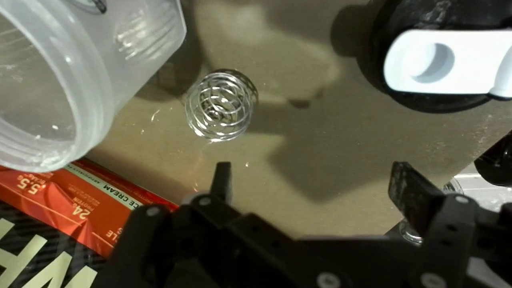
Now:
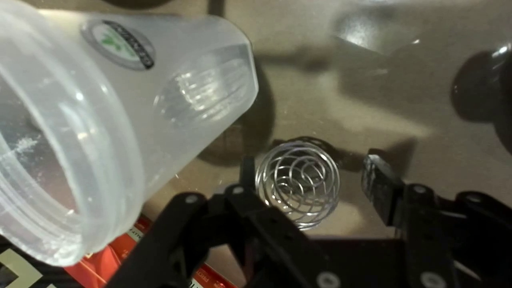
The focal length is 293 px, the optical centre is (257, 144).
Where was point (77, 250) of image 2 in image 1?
[63, 157]
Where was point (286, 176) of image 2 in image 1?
[213, 104]
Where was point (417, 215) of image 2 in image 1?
on the gripper
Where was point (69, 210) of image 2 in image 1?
[36, 136]
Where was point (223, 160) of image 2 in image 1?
[158, 96]
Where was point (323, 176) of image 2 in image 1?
[244, 103]
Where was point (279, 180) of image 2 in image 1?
[208, 108]
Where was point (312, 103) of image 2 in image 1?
[233, 43]
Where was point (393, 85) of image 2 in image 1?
[292, 29]
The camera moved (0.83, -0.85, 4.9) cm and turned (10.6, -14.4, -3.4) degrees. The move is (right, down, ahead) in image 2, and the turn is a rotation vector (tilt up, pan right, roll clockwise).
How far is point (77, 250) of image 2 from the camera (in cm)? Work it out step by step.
Same point in image 1: (63, 157)
Lens distortion: small
Corrected for the turn = (63, 157) rotated by (-10.6, 14.4, 3.4) degrees = (151, 199)
Shift in x = 151 - 77 = 74 px
Pixels from centre = 151 - 257 = -106 px
Depth = (focal length × move right - pixels from centre × move ahead) / shift = (293 × 0.83 - (-106) × 4.9) / 74 = (243.19 - (-519.4)) / 74 = 762.59 / 74 = 10.3 cm
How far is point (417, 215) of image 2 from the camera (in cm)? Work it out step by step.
Same point in image 1: it moves with the camera, so can't triangulate
Depth by eye ≈ 9.9 cm
